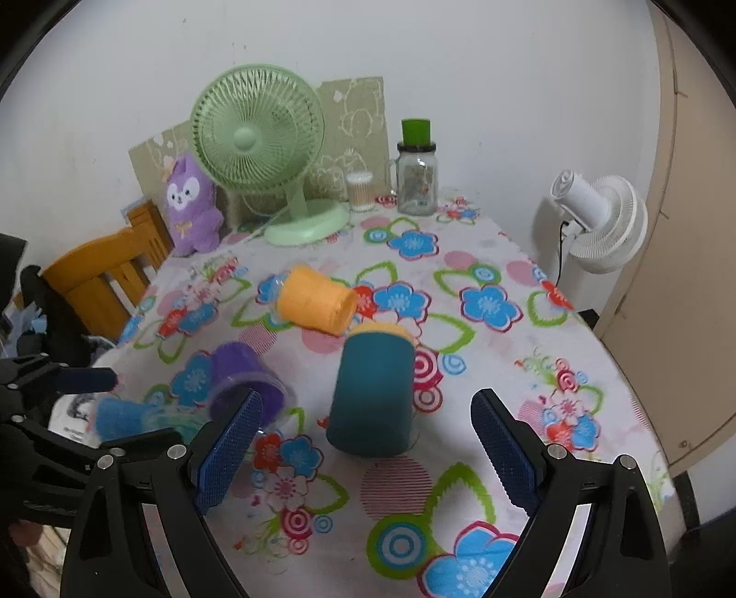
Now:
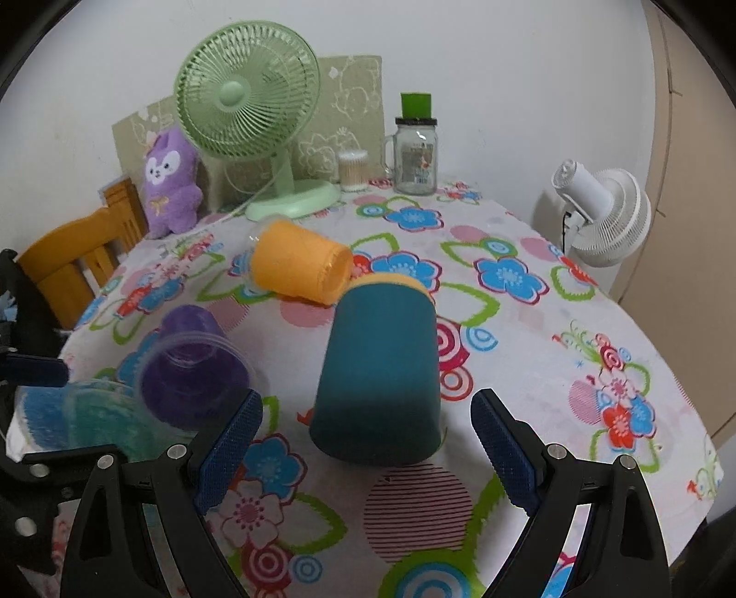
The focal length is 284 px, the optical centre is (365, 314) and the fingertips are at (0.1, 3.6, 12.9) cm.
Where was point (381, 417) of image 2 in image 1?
[369, 428]
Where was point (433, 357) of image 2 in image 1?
[407, 387]
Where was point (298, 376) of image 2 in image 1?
[317, 393]
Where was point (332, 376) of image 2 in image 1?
[341, 397]
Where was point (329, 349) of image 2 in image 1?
[340, 374]
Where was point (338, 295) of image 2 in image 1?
[347, 326]
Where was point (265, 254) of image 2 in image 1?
[287, 295]
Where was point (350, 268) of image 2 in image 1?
[356, 302]
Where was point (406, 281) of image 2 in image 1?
[393, 329]
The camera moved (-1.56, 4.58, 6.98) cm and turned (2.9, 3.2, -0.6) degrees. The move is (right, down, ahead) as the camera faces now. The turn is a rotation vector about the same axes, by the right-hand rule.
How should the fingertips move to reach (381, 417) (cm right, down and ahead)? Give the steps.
In image 1: (369, 428)
Lens distortion: small
Without the rotation = (369, 428) rotated by (-2.9, -3.2, 0.6) degrees = (352, 445)
Disparity in x = 352 - 381 = -29 px
Pixels from centre = 352 - 365 = -13 px
Depth = (focal length · move right - pixels from centre · move ahead) / disparity = (284 · (-1.56) - (-13) · 6.98) / (-29) = (-443.04 - (-90.74)) / (-29) = -352.3 / (-29) = 12.1 cm
Right of the camera ≈ 0.7 cm
Down from the camera ≈ 4.6 cm
From the fingertips = (right, down, depth) - fingertips = (0.7, 4.6, 12.1) - (0.1, 3.6, 12.9) = (0.6, 1.0, -0.8) cm
Between the fingers? yes
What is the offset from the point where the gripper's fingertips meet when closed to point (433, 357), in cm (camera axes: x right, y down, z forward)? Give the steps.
In image 1: (407, 387)
Lens distortion: small
Without the rotation = (407, 387) rotated by (-2.9, -3.2, 0.6) degrees = (391, 402)
Disparity in y = 402 - 357 = 45 px
Pixels from centre = 402 - 314 = 88 px
Depth = (focal length · move down - pixels from centre · move ahead) / disparity = (284 · 4.58 - 88 · 6.98) / 45 = (1300.72 - 614.24) / 45 = 686.48 / 45 = 15.3 cm
Right of the camera = (x - centre x) · depth / focal length = (433 - 365) · 15.3 / 284 = 3.7 cm
Down from the camera = (y - centre y) · depth / focal length = (357 - 314) · 15.3 / 284 = 2.3 cm
From the fingertips = (right, down, depth) - fingertips = (3.7, 2.3, 15.3) - (0.1, 3.6, 12.9) = (3.6, -1.3, 2.4) cm
Between the fingers? no
